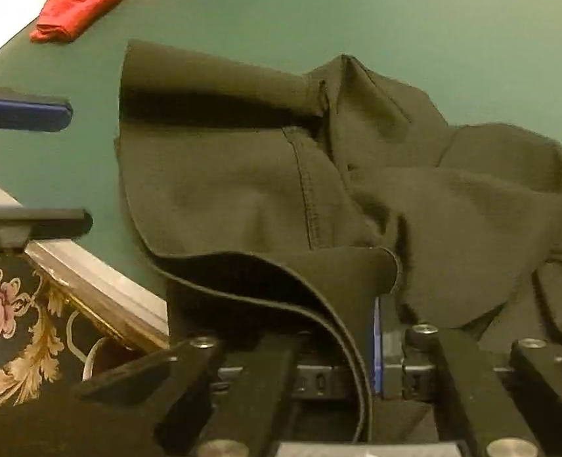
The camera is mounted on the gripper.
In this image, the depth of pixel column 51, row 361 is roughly 83 cm.
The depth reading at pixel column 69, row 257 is 30 cm.
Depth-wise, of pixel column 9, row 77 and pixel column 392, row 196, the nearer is pixel column 392, row 196.
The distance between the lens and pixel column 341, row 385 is 9 cm.
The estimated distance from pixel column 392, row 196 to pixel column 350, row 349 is 16 cm.
